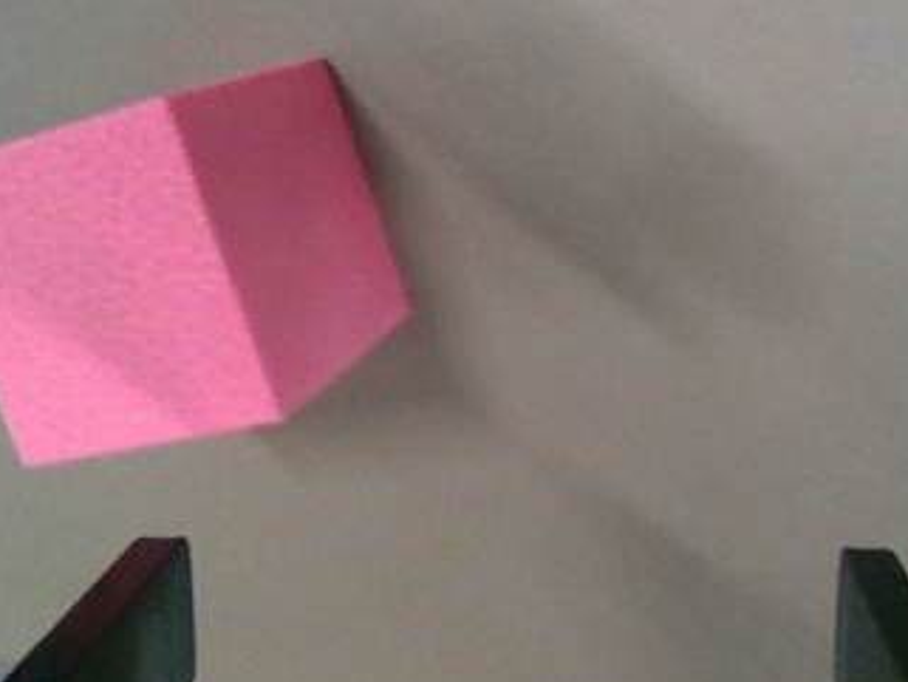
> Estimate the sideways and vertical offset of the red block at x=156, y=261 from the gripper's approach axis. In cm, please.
6.4 centimeters left, 4.7 centimeters up
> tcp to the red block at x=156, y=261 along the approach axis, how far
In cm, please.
2.9 centimeters
